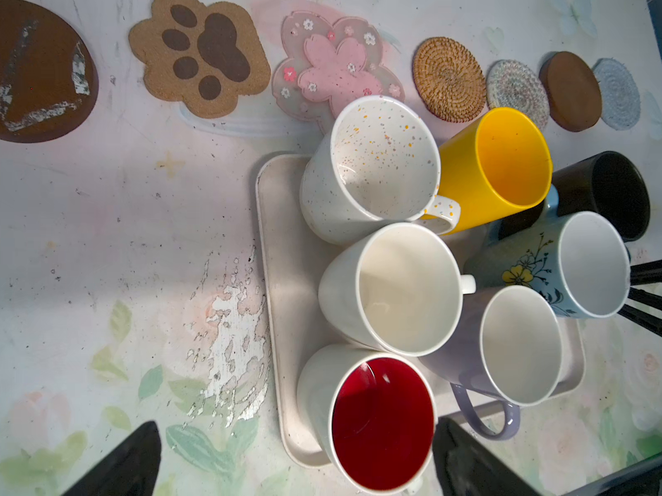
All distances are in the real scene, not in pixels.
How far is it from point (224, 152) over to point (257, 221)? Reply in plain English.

The distance separating point (224, 152) and point (257, 221) is roughly 2.7 in.

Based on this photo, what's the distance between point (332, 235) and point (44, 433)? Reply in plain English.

A straight line from point (332, 235) to point (44, 433) would be 10.2 in long.

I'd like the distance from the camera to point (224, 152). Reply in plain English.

Point (224, 152) lies at roughly 10.1 in from the camera.

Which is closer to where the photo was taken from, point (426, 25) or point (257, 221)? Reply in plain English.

Of point (426, 25) and point (257, 221), nearest the camera position is point (257, 221).

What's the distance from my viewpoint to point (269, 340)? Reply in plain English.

From the lens, point (269, 340) is about 9.7 in away.

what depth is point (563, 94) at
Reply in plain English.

The camera sees point (563, 94) at a depth of 17.5 in.

